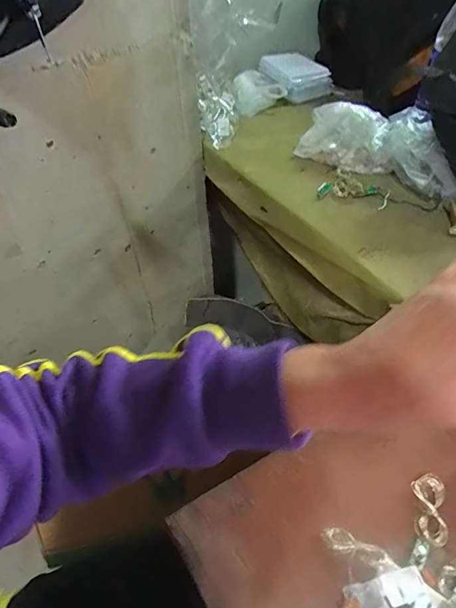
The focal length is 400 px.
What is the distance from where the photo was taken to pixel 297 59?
0.853 metres

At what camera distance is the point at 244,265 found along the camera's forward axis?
3.757ft

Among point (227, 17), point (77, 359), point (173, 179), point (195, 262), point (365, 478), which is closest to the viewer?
point (77, 359)

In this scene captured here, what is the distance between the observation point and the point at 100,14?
21.54 inches

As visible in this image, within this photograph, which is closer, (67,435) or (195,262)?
(67,435)

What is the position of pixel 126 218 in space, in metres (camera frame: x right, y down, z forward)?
(-0.172, -0.144, 0.698)

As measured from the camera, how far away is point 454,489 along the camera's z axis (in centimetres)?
33.2

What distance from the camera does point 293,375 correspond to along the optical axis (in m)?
0.218

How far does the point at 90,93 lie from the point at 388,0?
1.960ft

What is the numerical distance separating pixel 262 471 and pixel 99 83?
54.6cm

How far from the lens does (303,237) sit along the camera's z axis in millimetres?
554

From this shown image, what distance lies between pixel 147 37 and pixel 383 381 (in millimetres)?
618

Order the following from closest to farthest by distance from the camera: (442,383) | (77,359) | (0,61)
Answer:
1. (442,383)
2. (77,359)
3. (0,61)

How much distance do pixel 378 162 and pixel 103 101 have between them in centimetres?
41.6

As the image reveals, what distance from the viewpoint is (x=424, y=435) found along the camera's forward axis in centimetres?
36.2

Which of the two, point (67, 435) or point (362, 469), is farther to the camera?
point (362, 469)

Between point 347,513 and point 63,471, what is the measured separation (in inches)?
8.85

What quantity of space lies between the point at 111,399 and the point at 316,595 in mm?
206

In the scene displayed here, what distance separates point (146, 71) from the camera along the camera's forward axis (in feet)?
2.052

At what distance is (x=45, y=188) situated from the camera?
58.2cm

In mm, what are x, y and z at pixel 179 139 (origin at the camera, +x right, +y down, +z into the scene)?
(-81, -273, 695)

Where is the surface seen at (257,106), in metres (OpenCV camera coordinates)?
(0.058, -0.393, 0.834)

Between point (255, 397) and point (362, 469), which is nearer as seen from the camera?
point (255, 397)
